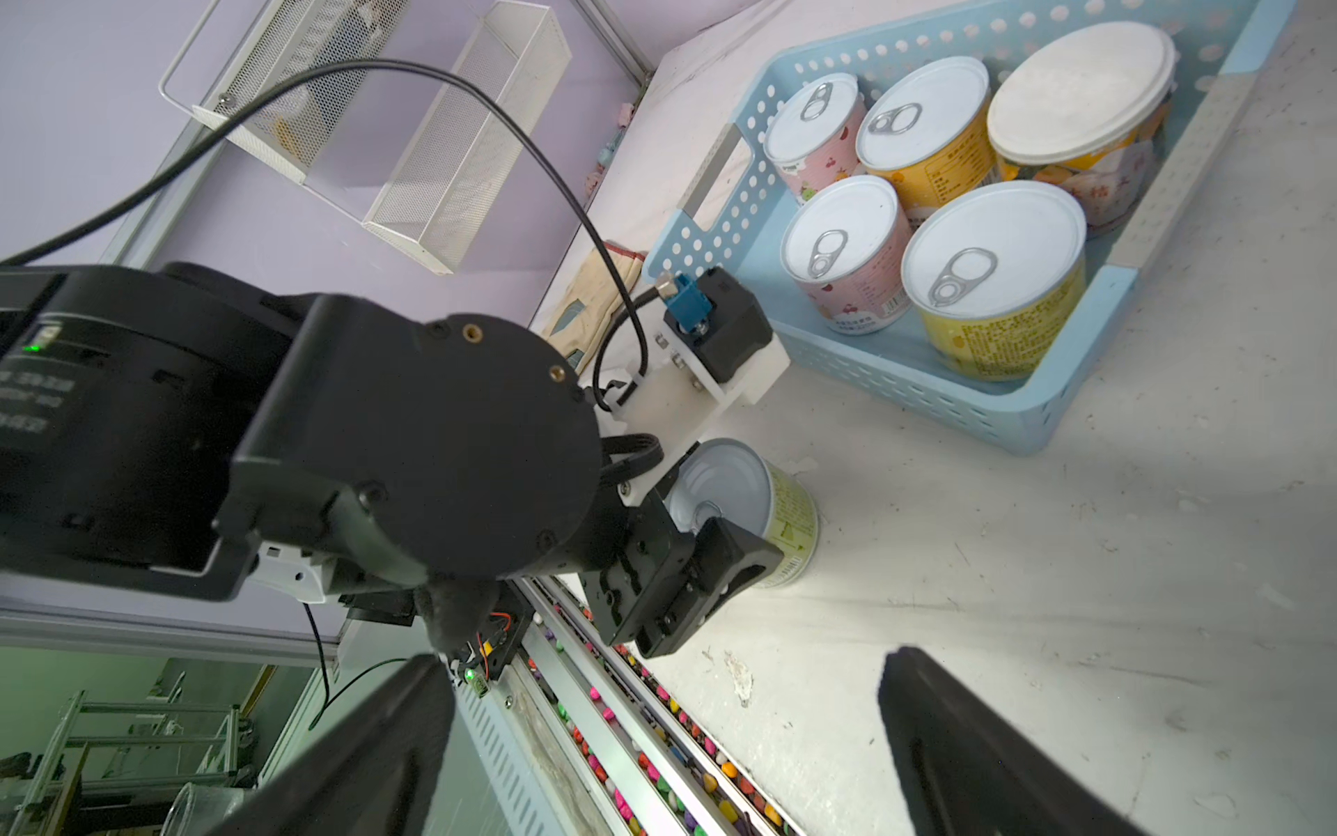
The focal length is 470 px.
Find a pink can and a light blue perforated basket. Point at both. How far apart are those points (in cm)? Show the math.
Pink can: pixel (847, 236), depth ≈ 29.4 cm
Light blue perforated basket: pixel (916, 36), depth ≈ 30.2 cm
Gap across the image ≈ 13.2 cm
Depth gap = 30.2 − 29.4 = 0.8 cm
Distance = √(gap across the image² + depth gap²) = √(13.2² + 0.8²) = 13.2 cm
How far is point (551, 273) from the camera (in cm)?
82.1
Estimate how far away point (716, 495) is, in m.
0.28
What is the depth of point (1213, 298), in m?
0.22
